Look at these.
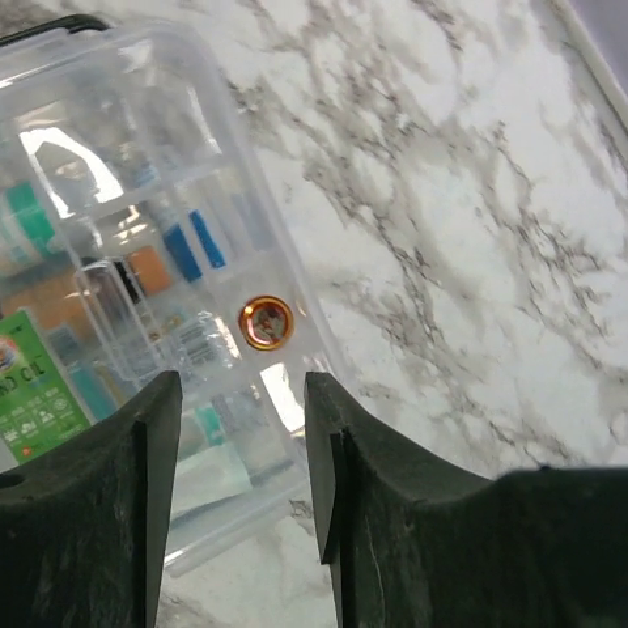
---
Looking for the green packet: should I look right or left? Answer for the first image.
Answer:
left
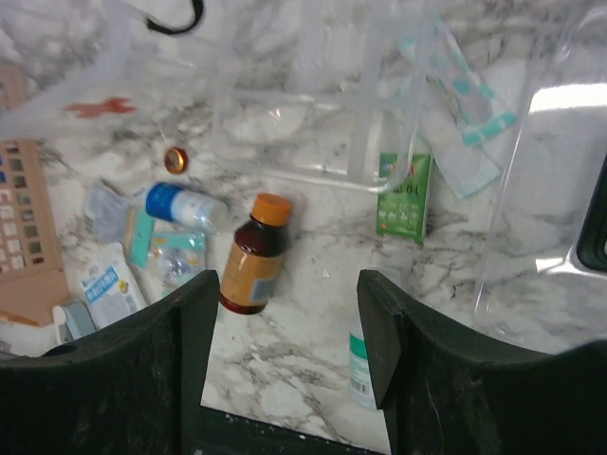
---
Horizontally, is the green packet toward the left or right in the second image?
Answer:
right
